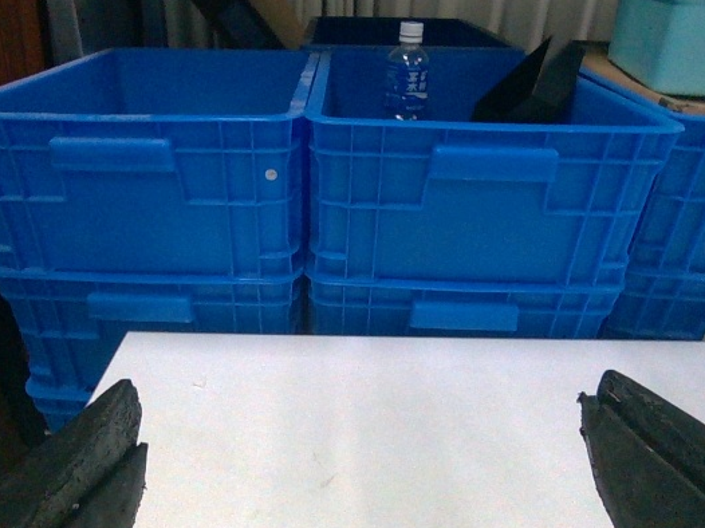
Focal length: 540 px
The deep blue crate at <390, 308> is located 443 millimetres from the end effector's fingertips.
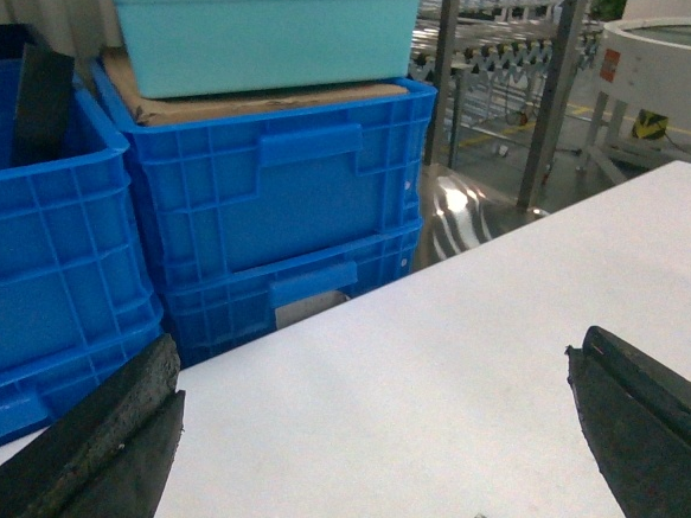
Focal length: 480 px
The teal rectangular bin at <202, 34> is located 428 millimetres from the end effector's fingertips.
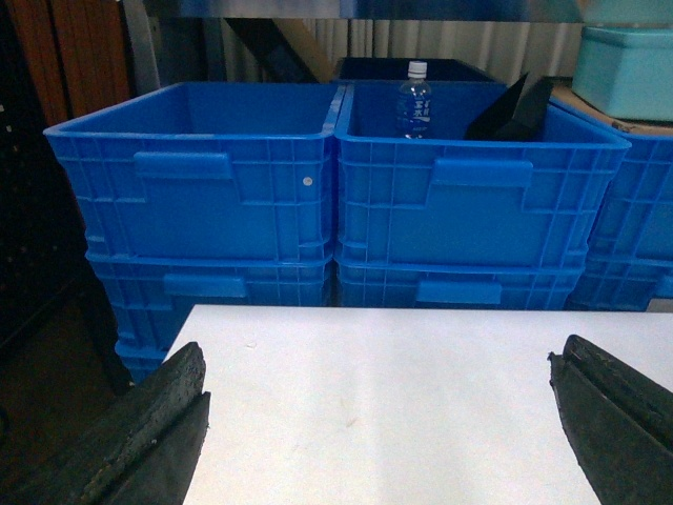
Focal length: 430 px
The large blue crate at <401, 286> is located 443 millimetres from the end effector's fingertips.
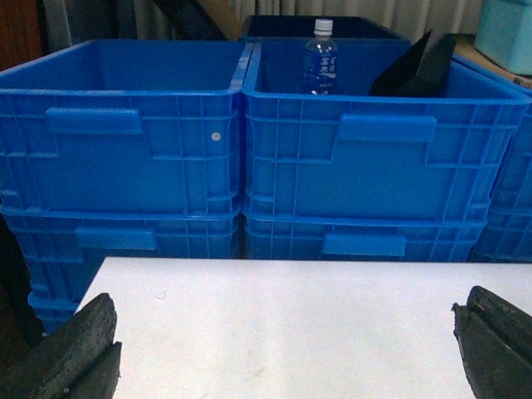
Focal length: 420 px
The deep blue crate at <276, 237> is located 439 millimetres from the end effector's fingertips.
